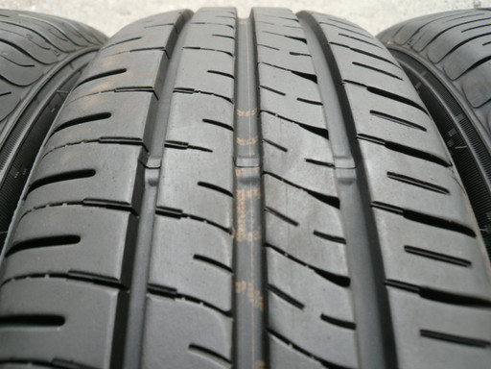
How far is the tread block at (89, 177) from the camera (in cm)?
12.2
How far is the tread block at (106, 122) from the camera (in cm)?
13.7
